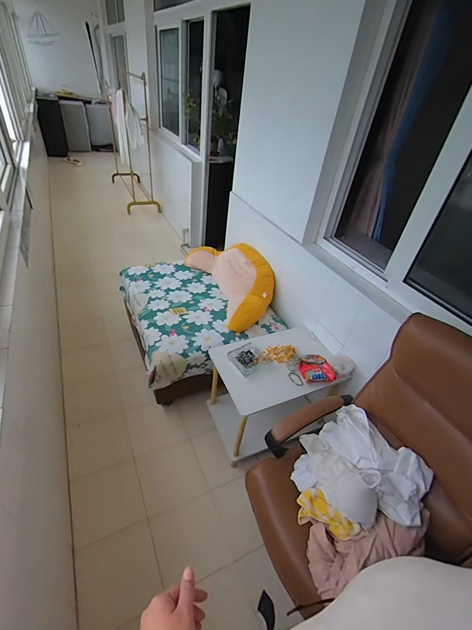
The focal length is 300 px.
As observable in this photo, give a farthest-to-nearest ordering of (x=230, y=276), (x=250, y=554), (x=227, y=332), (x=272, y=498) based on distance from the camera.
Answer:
(x=230, y=276)
(x=227, y=332)
(x=250, y=554)
(x=272, y=498)

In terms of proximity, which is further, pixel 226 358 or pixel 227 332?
pixel 227 332

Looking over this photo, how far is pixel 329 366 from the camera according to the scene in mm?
1370

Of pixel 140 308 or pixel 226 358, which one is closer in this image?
pixel 226 358

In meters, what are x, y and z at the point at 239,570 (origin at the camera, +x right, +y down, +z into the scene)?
(0.015, 1.003, 1.193)

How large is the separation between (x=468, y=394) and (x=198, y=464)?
114.6 cm

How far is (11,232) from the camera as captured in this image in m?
1.262

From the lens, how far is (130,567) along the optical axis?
1173 millimetres

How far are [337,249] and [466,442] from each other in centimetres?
90.9

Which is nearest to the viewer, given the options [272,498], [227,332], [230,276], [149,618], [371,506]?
[149,618]

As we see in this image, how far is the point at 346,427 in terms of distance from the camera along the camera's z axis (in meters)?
1.088

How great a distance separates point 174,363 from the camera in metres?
1.478

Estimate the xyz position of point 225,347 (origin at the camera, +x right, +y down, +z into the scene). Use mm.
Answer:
(-48, 148, 1389)

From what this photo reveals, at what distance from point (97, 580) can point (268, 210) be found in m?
1.857

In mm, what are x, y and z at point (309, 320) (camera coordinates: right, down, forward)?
(391, 28, 1606)

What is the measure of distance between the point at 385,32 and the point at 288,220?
2.803ft

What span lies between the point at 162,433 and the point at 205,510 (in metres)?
0.436

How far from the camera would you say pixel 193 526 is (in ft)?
4.257

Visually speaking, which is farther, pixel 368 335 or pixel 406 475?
pixel 368 335

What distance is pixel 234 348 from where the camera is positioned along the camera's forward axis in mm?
1403

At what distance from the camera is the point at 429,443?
0.994 meters

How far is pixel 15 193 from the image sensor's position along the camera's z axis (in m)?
1.890

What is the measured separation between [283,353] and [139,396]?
0.834m
